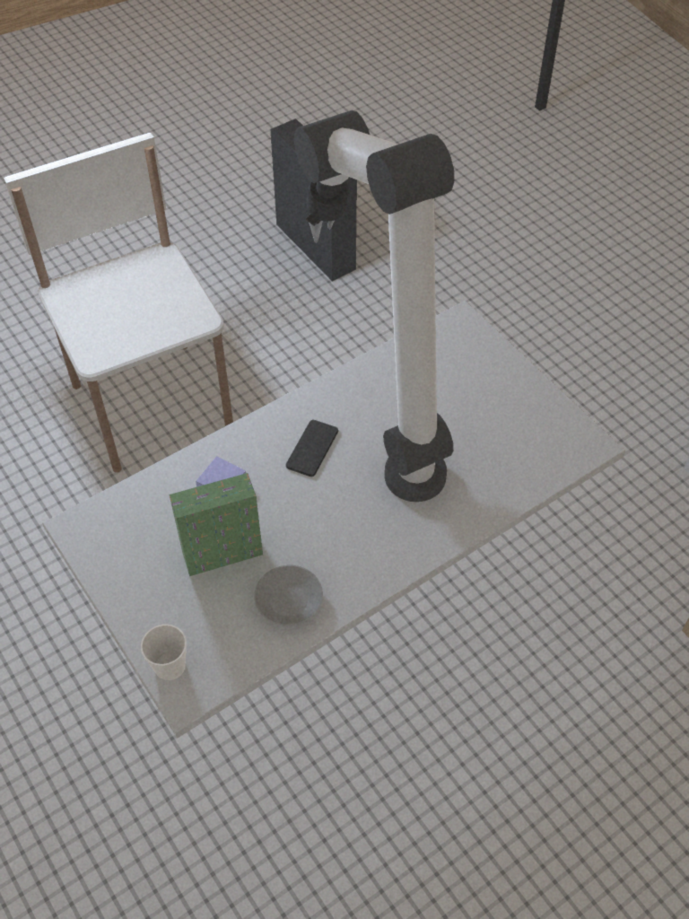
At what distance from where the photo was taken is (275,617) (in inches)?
86.78

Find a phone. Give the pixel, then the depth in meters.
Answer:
(311, 448), 2.468 meters

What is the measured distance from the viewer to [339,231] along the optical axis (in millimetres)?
3672

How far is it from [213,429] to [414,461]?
1.302 meters

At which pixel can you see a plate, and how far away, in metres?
(288, 595), 2.245 metres

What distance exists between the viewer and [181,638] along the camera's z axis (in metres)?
2.107

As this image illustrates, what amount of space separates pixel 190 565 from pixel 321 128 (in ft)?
2.996

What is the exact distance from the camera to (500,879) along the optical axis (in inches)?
103.15

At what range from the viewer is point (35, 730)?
9.340 feet

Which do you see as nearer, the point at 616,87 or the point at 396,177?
the point at 396,177

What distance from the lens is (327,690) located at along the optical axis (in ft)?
9.558

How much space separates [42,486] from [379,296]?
1.332 meters

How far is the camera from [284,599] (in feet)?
7.345

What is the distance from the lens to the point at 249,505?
2147mm

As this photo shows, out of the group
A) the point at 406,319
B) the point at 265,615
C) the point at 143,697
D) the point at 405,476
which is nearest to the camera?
the point at 406,319

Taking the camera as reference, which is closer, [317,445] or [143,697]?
[317,445]

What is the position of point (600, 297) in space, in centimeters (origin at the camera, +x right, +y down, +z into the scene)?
(90.1, -57.0, 379.5)

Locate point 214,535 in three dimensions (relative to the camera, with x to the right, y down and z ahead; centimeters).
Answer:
(-26.3, 15.4, 218.7)

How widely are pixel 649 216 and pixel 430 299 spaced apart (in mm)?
2339
